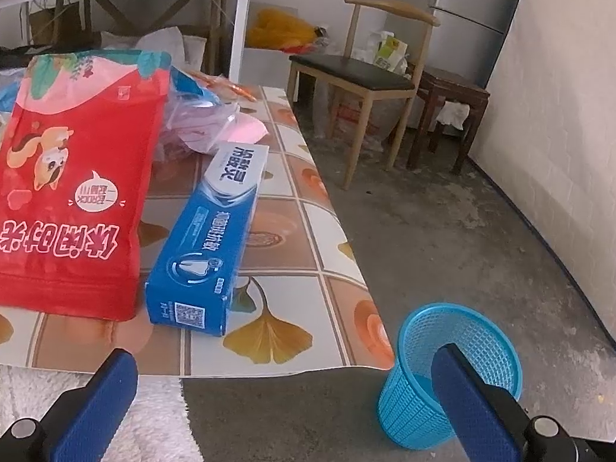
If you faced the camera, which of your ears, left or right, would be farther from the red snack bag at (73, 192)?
Left.
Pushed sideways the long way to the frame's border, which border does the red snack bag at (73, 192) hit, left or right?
Right.
